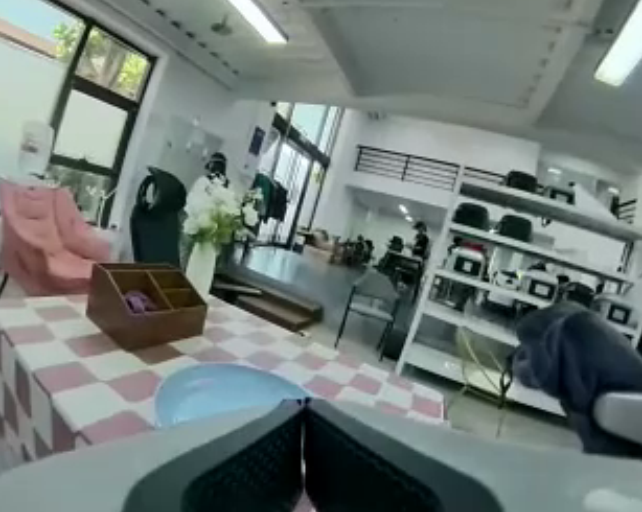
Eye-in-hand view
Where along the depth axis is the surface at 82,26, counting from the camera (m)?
2.250
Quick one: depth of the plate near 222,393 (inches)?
18.1
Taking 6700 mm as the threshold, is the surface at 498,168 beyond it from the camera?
No.
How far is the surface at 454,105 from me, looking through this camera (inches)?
122.7
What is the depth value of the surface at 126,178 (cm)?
318.6
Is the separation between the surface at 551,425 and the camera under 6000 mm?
Yes.
